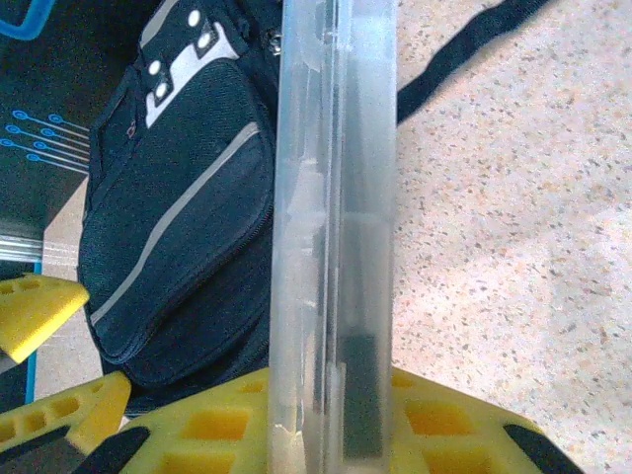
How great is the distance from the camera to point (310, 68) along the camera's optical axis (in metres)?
0.068

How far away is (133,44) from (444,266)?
1.610 ft

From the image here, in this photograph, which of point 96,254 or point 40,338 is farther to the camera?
point 96,254

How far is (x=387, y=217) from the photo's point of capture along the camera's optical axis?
0.063 m

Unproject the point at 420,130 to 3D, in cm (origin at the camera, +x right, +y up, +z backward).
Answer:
(6.8, 7.3, -25.5)

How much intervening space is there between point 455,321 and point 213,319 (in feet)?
0.500

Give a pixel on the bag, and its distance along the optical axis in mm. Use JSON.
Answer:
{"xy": [179, 227], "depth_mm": 264}

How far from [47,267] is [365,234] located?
905 mm

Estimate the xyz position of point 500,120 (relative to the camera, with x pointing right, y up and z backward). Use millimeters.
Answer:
(105, 69, -221)

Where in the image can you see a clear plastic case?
(331, 197)

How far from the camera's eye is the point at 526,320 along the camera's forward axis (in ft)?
0.645

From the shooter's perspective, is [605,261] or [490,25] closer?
[605,261]

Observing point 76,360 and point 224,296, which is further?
point 76,360

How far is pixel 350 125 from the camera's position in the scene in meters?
0.065

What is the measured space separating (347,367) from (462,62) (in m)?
0.241

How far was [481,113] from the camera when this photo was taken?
229mm

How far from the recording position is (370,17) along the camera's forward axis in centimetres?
6.8

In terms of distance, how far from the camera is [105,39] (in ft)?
1.577

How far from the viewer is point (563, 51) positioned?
0.671ft
